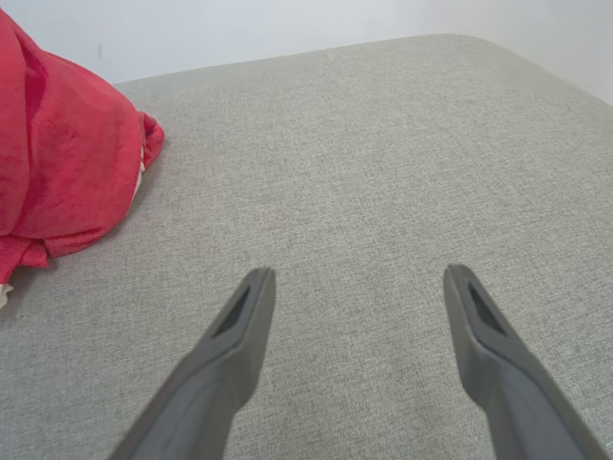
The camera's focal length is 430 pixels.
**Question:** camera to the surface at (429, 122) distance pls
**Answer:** 316 mm.

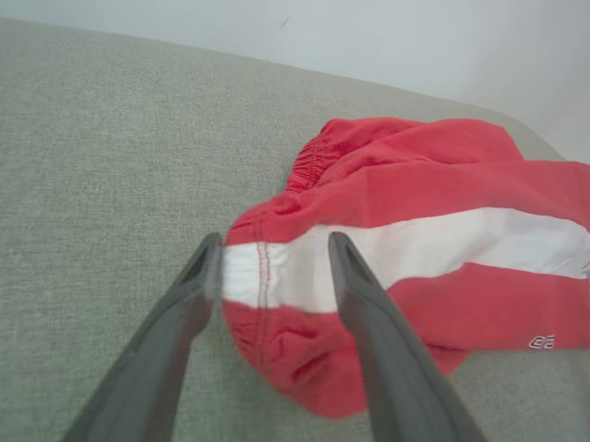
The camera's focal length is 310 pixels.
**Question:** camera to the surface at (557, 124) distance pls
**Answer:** 850 mm.

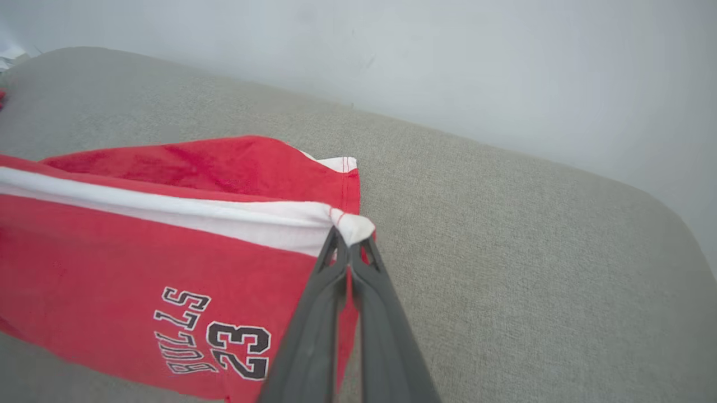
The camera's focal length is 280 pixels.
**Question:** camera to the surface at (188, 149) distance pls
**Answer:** 264 mm.

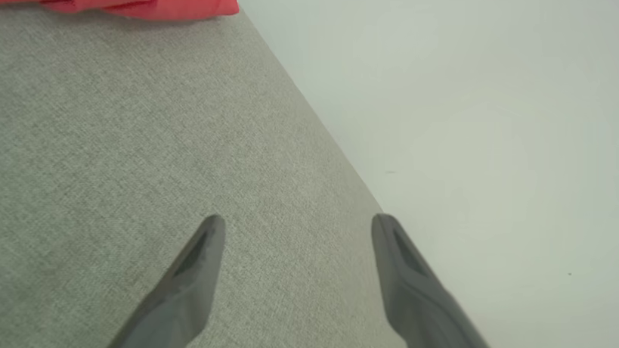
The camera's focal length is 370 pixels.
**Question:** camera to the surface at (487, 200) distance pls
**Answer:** 677 mm.

